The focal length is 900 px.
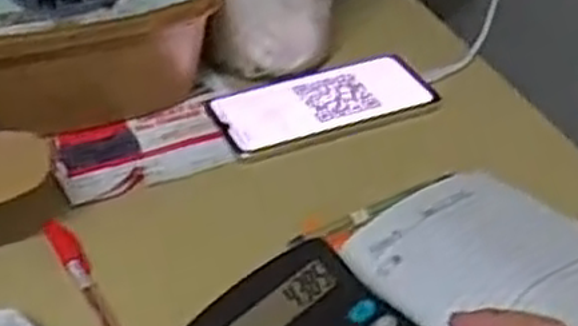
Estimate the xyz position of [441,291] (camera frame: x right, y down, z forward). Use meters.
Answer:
(0.083, 0.071, 0.490)

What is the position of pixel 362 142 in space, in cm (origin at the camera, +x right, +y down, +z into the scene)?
(5.1, -1.4, 62.5)

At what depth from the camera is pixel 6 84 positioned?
59.8 cm

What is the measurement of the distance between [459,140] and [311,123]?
104 millimetres

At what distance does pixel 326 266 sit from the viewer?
0.471m

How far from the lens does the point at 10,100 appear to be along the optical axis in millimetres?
603

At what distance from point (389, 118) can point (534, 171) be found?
109mm

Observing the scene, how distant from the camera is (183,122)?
64.0cm

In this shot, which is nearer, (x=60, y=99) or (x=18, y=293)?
(x=18, y=293)

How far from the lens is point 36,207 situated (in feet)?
1.837

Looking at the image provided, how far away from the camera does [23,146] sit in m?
0.512

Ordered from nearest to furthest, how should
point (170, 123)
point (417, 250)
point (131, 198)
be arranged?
point (417, 250), point (131, 198), point (170, 123)

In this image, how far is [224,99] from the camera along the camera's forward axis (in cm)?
65.4

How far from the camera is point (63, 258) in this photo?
1.727 feet

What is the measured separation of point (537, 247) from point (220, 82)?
27.9 centimetres

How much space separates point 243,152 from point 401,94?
0.418 ft

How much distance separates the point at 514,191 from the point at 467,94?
0.120 m

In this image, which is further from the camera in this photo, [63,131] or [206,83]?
[206,83]

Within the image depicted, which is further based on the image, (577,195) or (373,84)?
(373,84)

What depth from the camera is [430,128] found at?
632 millimetres

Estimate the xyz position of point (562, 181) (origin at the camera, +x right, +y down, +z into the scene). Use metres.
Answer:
(0.181, 0.012, 0.592)

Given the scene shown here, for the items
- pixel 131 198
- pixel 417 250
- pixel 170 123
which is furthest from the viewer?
pixel 170 123

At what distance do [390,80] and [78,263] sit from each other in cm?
27.1
